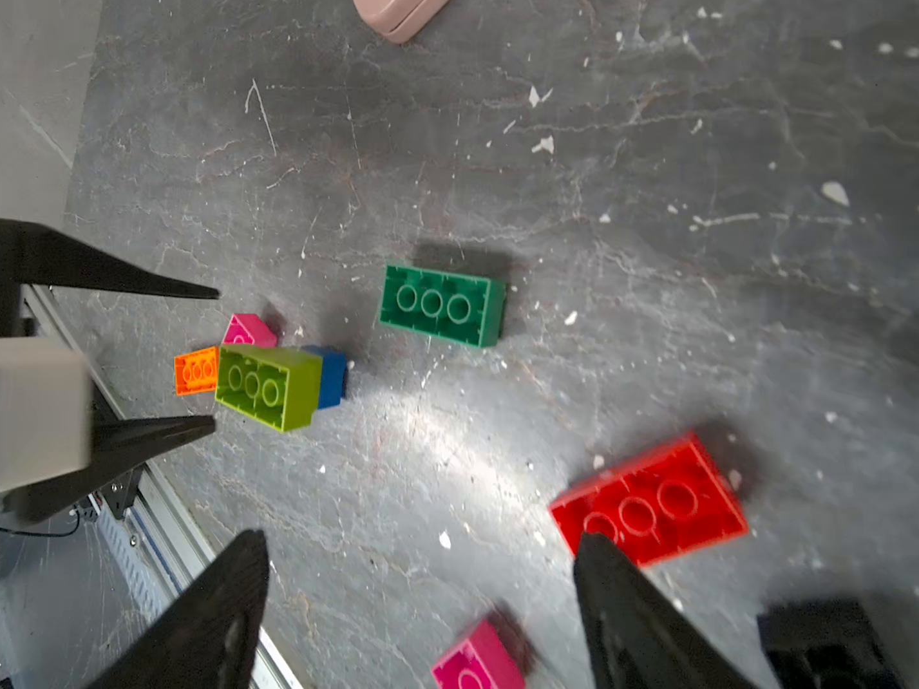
### What size is the red brick at pixel x=653, y=509 along its longest edge? (Unit: cm) Answer in JSON.
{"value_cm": 6.8}

### Which is the closer of the two, the orange brick at pixel x=197, y=370 or the red brick at pixel x=653, y=509? Answer in JSON.
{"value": "red brick"}

### How far back from the lens is the blue brick at pixel x=329, y=373? (Unit: cm) Answer in JSON.
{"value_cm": 27.3}

